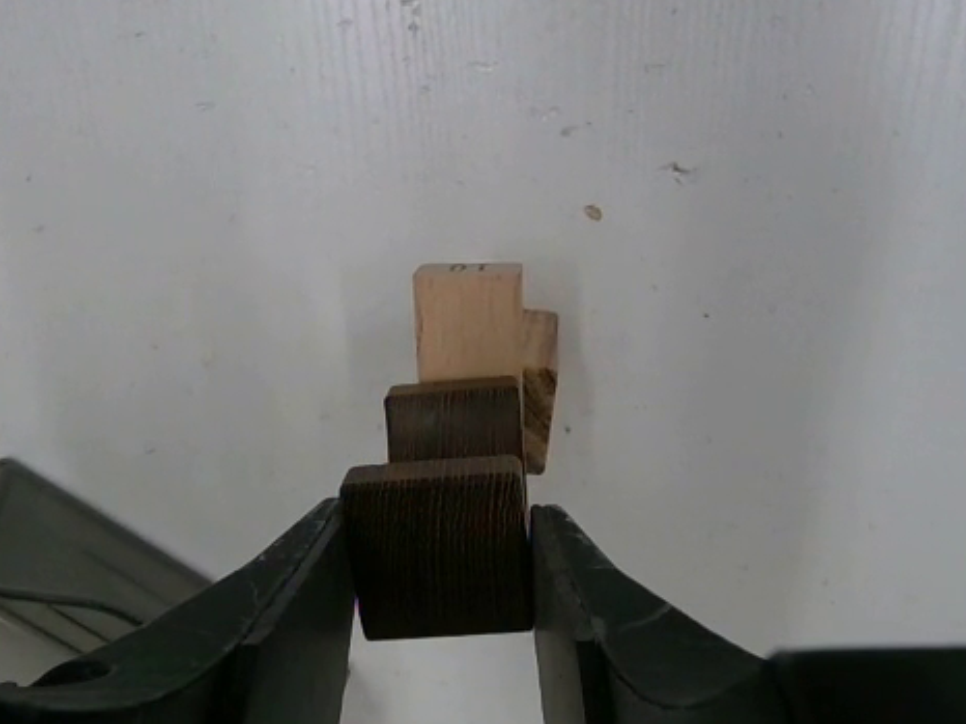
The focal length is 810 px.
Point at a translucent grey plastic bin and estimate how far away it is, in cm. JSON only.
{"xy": [3, 577], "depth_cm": 25.4}
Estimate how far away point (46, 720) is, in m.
0.043
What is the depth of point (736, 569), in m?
0.284
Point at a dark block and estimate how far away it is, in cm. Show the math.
Position in the image: (436, 525)
Endpoints: (430, 461), (442, 635)
Size in the image = √((442 − 430)² + (635 − 461)²) = 174 px
Real size ≈ 3.0 cm
Distance from the camera = focal length × real size ÷ size in the image = 810 × 3.0 ÷ 174 = 14.0 cm
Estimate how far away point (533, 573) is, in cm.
13.3
